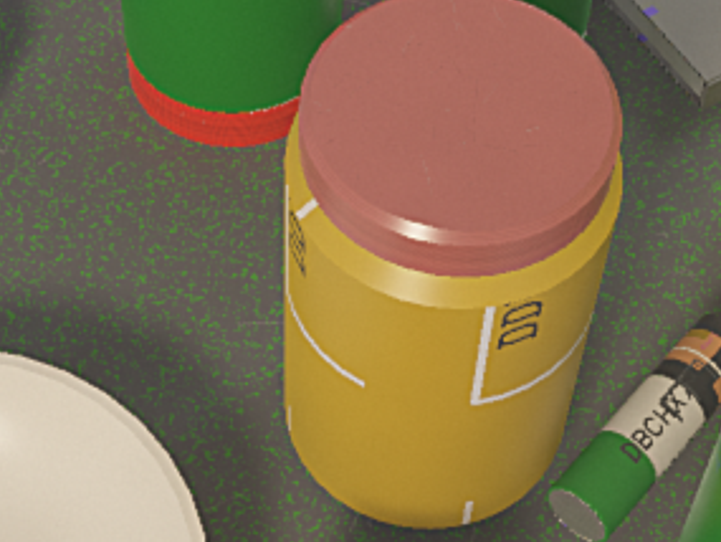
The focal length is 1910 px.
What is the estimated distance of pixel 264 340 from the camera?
1.616 feet

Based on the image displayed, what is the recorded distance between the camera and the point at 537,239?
1.200 ft

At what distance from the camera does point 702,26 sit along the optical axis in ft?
1.768

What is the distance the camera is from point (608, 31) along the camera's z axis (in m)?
0.553

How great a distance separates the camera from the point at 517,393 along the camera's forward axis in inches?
16.21

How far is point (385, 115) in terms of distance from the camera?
0.376 m

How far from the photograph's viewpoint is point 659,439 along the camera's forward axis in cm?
46.1

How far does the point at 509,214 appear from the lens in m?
0.364
